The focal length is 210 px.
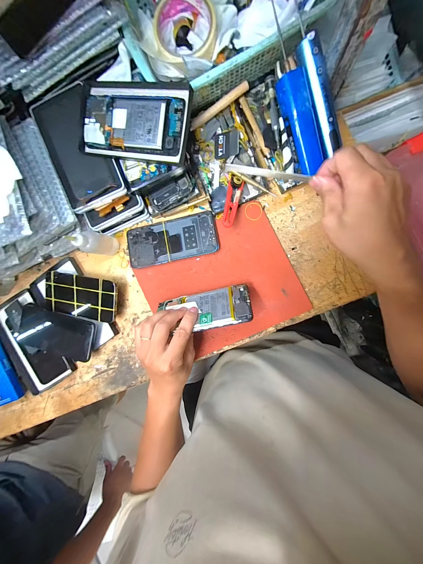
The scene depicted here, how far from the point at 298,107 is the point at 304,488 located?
428mm

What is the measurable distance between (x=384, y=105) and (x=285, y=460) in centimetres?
58.9

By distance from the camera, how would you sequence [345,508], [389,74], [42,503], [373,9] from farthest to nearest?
[42,503], [389,74], [373,9], [345,508]

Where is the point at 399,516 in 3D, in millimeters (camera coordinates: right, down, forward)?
(135, 169, 151)

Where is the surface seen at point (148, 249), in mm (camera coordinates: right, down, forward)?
(-112, -58, 374)

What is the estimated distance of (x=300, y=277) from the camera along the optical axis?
34.8 cm

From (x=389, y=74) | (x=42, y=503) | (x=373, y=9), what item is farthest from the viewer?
(x=42, y=503)

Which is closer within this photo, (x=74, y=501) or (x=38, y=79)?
(x=38, y=79)

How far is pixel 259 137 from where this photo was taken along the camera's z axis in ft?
1.098

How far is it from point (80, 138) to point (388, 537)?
541mm

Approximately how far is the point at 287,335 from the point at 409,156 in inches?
14.96

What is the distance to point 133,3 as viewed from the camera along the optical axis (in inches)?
12.30

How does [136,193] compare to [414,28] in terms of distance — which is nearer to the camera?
[136,193]

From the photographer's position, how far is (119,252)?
0.396 metres

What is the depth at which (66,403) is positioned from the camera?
1.363 feet

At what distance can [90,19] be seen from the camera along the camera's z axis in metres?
0.260

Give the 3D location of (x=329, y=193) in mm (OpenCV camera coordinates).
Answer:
(138, -103, 245)

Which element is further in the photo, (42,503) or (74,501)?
(74,501)

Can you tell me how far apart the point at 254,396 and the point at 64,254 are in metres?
0.418

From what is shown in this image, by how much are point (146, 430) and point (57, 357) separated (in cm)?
22.0

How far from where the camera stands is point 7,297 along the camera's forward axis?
0.433 metres

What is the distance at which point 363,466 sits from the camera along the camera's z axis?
0.185 m

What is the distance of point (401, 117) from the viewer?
393 millimetres
